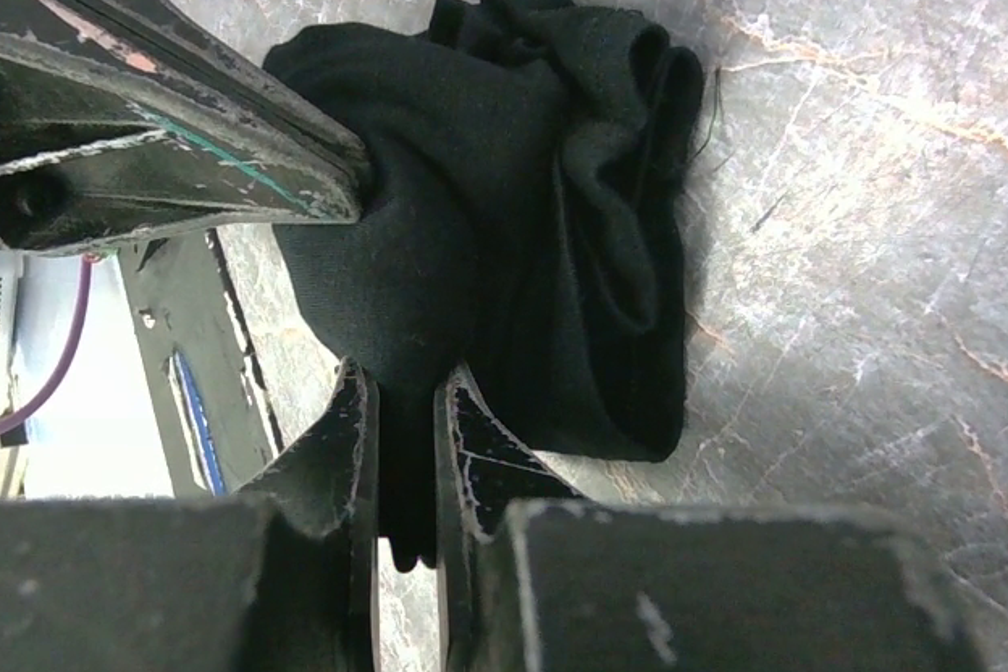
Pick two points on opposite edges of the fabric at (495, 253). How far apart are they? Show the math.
True size ≈ 7.6 cm
Edges: (306, 316), (677, 193)
Apparent size = sqrt((677 - 306)^2 + (316 - 193)^2) = 391 px
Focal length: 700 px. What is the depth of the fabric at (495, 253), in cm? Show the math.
Depth = focal length * true size / apparent size = 700 * 7.6 / 391 = 13.6 cm
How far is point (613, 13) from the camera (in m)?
0.131
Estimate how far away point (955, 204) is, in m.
0.100
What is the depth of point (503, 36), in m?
0.153
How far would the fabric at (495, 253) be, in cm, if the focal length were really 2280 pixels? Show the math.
Depth = focal length * true size / apparent size = 2280 * 7.6 / 391 = 44.3 cm
